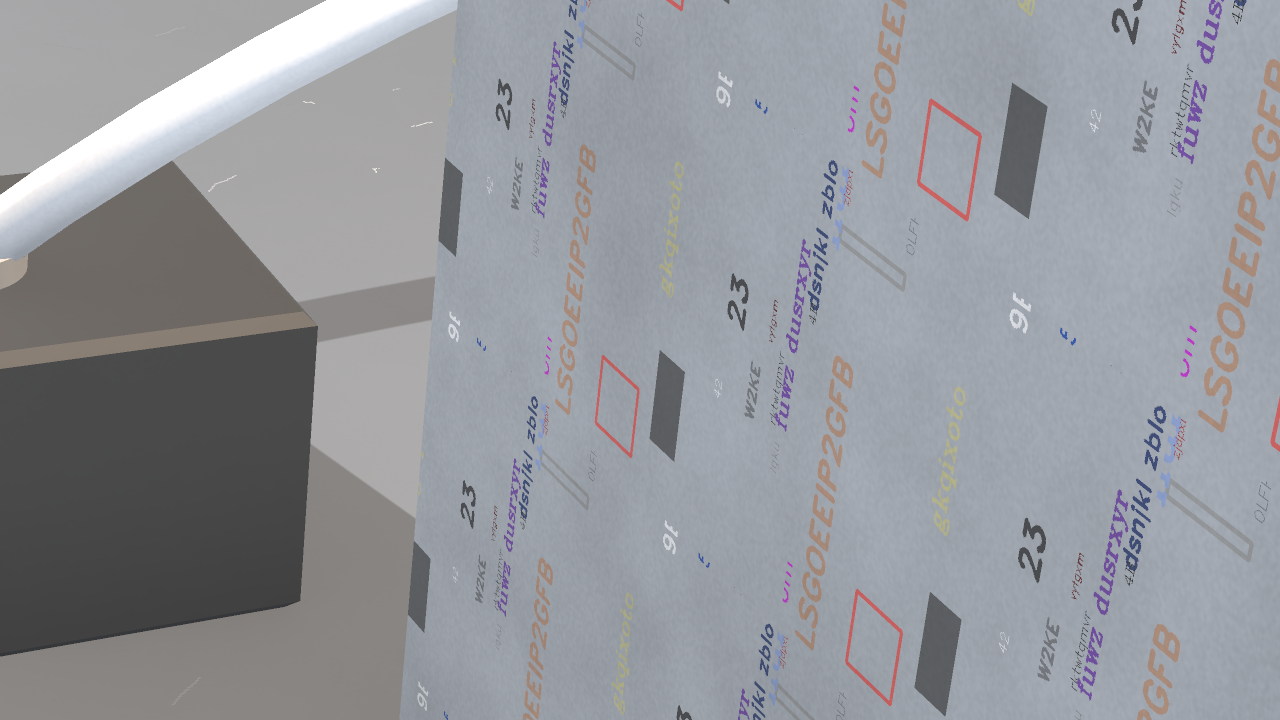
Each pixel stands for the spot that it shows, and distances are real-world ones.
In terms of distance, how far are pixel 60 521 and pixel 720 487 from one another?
0.159 m

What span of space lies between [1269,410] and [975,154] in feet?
0.180

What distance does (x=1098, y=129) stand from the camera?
0.366m

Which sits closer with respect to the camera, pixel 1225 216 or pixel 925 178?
pixel 1225 216

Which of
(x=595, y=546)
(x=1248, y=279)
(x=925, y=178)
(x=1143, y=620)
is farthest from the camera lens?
(x=595, y=546)

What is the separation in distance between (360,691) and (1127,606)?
0.751ft

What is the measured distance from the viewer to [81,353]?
55.5cm

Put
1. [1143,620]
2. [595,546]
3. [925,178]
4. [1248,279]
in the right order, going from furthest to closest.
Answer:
1. [595,546]
2. [925,178]
3. [1143,620]
4. [1248,279]

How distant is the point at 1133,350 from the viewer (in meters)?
0.366

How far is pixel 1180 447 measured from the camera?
1.186 ft

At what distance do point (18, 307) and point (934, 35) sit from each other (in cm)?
22.2

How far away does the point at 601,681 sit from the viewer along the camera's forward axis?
0.487 metres

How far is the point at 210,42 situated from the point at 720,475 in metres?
0.403

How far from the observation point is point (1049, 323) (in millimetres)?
379

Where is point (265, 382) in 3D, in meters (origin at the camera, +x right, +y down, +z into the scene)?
(-0.063, 0.004, 0.573)

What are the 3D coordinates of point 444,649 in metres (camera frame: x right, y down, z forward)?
(-0.030, 0.045, 0.533)

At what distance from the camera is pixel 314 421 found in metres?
0.660

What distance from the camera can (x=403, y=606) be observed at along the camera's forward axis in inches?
23.74

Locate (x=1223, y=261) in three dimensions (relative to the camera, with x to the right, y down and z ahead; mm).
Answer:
(60, -10, 351)

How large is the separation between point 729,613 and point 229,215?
0.311 metres

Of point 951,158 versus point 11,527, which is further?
point 11,527

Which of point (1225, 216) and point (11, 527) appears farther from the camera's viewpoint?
point (11, 527)

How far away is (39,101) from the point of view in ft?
2.568
